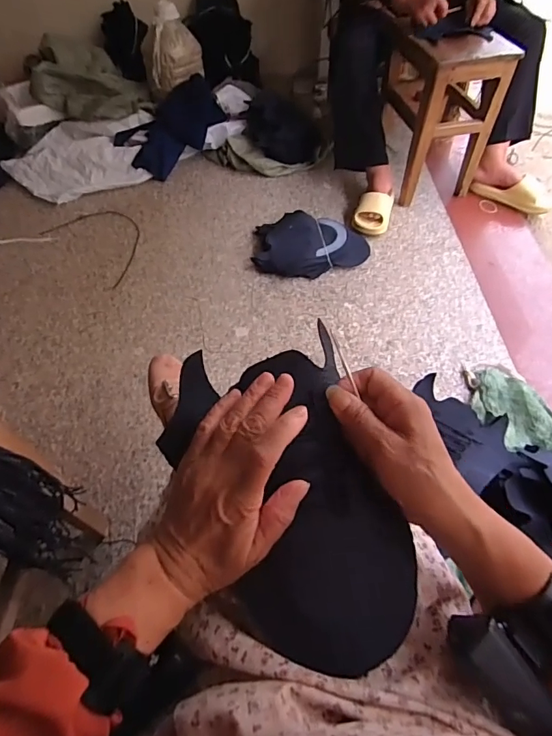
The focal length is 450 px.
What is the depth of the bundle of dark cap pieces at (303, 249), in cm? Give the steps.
Edges: (253, 241), (369, 249)
Actual size: about 32.3 cm
Size in pixels = sqrt((369 - 253)^2 + (249 - 241)^2) = 116 px
Depth = focal length * actual size / size in pixels = 450 * 32.3 / 116 = 125.3 cm
